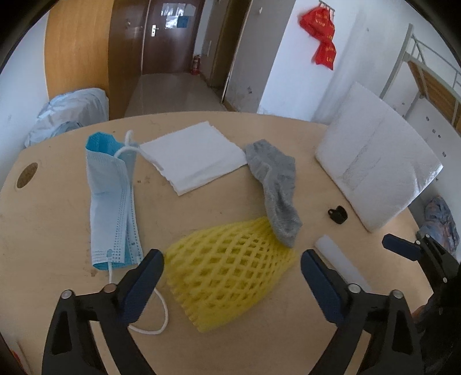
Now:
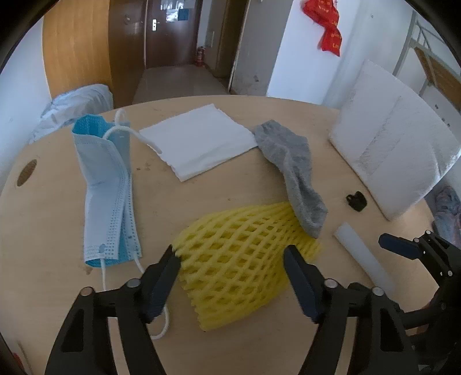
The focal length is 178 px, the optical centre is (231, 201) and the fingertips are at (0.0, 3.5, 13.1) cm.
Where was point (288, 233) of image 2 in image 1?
[271, 245]
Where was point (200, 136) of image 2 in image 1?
[196, 154]
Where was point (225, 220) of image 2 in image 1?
[217, 235]
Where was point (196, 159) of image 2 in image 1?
[192, 176]
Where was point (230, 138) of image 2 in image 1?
[222, 156]
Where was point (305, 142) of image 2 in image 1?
[292, 162]
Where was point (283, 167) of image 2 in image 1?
[264, 183]
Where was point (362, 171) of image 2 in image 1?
[345, 187]
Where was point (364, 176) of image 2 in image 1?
[347, 191]
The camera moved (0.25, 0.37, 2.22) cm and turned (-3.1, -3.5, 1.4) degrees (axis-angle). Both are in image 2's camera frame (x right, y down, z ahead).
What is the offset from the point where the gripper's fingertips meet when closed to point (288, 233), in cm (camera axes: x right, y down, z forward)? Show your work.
Match in image 1: (271, 245)
Lens distortion: small
Without the rotation = (271, 245) rotated by (3.1, 3.5, -1.4) degrees = (283, 234)
Parallax in x = 283 − 288 = -5 px, too small to triangulate
Estimated depth ≈ 12.4 cm
Right of the camera ≈ 4.2 cm
Down from the camera ≈ 2.3 cm
From the fingertips = (right, down, depth) − fingertips = (4.2, 2.3, 12.4) − (0.0, 3.5, 13.1) = (4.2, -1.2, -0.7) cm
Between the fingers? maybe
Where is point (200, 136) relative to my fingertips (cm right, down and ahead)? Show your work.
Match in image 1: (196, 154)
Lens distortion: small
Without the rotation = (196, 154) rotated by (3.1, 3.5, -1.4) degrees = (205, 145)
Parallax in y = 145 − 136 = 9 px, too small to triangulate
Estimated depth ≈ 19.2 cm
Right of the camera ≈ -3.5 cm
Down from the camera ≈ -7.4 cm
From the fingertips = (right, down, depth) − fingertips = (-3.5, -7.4, 19.2) − (0.0, 3.5, 13.1) = (-3.5, -10.9, 6.1) cm
Between the fingers? no
